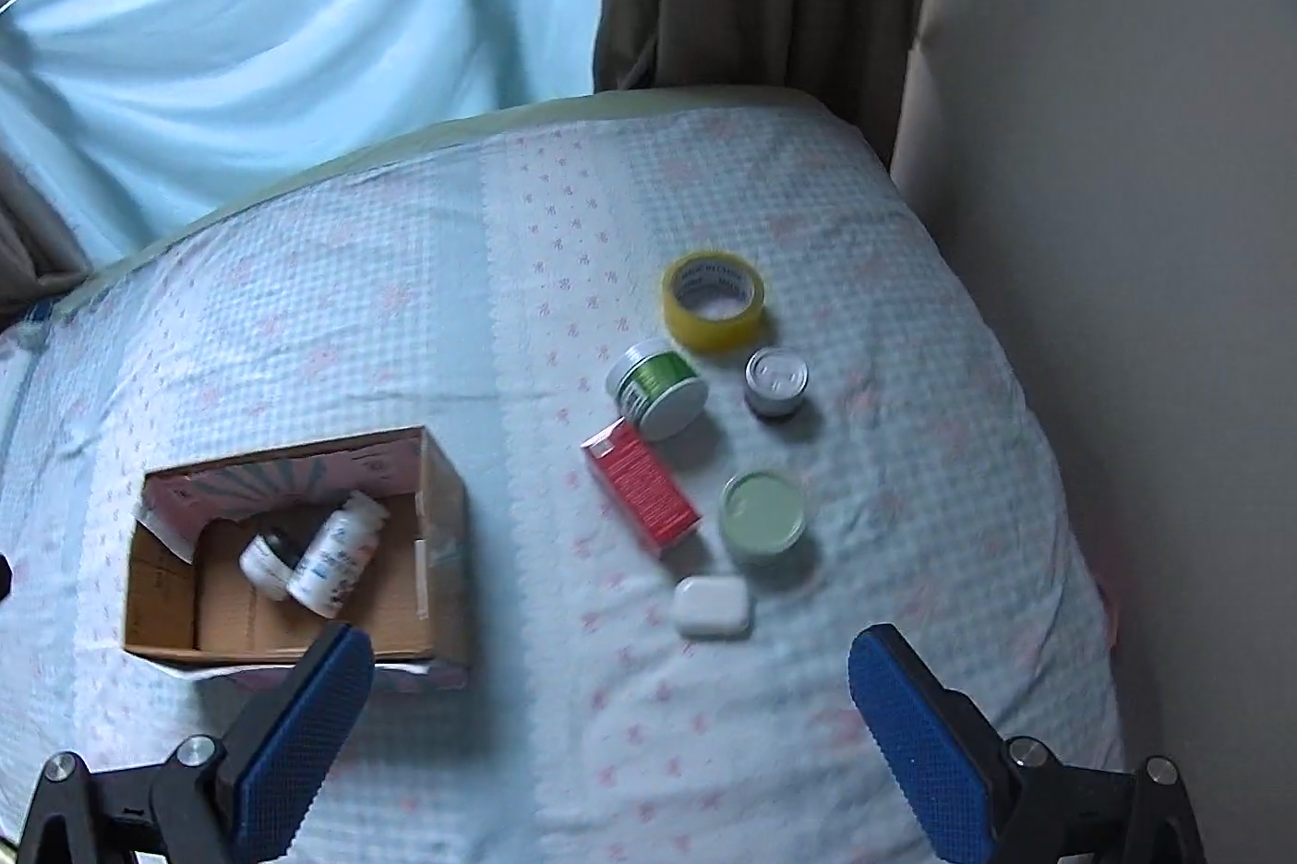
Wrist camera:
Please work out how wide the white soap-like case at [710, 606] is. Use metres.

approximately 0.06 m

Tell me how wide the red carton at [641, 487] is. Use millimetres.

approximately 45 mm

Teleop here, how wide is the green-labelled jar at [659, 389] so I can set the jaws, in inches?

approximately 3 in

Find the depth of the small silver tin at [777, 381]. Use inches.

approximately 17 in

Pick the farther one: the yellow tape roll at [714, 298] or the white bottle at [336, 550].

the yellow tape roll

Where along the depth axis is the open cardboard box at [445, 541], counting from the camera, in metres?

approximately 0.39 m

